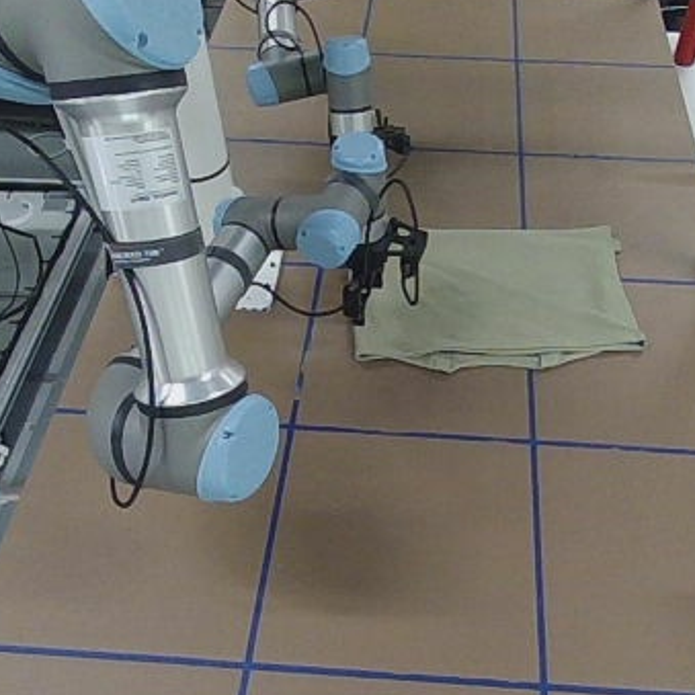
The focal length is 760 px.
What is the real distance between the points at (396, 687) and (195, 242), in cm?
61.7
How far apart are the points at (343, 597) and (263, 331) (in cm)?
54.8
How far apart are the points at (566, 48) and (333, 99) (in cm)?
98.0
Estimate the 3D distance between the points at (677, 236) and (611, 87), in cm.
57.0
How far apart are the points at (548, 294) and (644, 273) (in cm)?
20.8
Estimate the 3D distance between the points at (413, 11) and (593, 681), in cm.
186.8
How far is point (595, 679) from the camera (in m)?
1.01
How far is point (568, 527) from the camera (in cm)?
114.9
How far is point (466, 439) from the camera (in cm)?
124.0
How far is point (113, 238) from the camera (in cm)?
69.0
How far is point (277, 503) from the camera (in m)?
1.17
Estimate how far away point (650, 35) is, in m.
2.02
